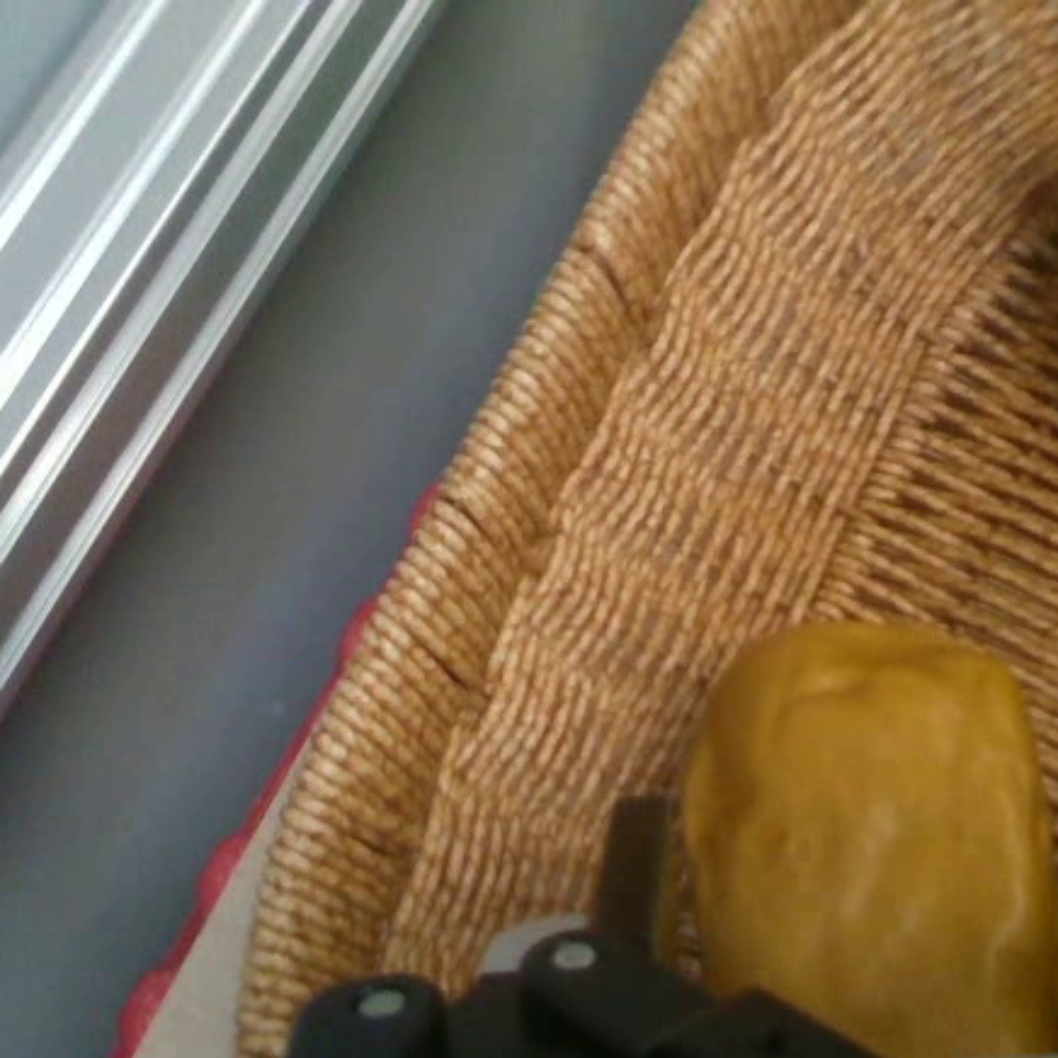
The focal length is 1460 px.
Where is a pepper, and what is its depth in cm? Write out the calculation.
Pixel: (862, 794)
Edges: (695, 873), (1048, 823)
Size in the image = √((1048 − 695)² + (873 − 823)²) = 357 px
Physical size ≈ 5.4 cm
Distance = focal length × physical size ÷ size in the image = 1460 × 5.4 ÷ 357 = 22.1 cm
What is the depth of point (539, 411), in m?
0.238
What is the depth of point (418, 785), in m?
0.233
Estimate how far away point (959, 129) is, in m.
0.290
